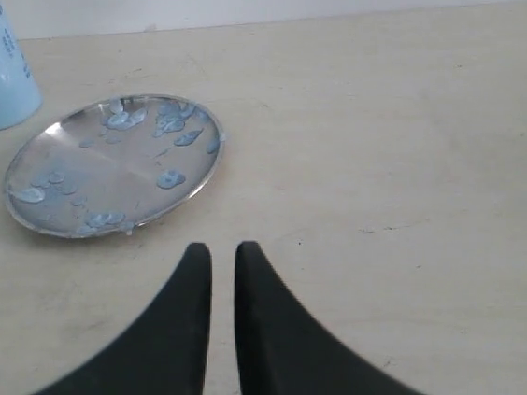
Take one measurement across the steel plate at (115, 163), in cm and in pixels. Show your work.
Real size ≈ 19.7 cm
Opposite edges: (17, 220), (210, 111)
Size in the image = √((210 − 17)² + (220 − 111)²) = 222 px
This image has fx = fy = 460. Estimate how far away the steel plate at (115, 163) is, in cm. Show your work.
Depth = focal length × real size / size in the image = 460 × 19.7 / 222 = 40.8 cm
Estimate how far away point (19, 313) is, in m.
0.32
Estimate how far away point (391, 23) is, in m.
0.60
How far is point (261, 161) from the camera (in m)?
0.41
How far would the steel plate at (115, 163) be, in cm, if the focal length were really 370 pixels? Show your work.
Depth = focal length × real size / size in the image = 370 × 19.7 / 222 = 32.8 cm
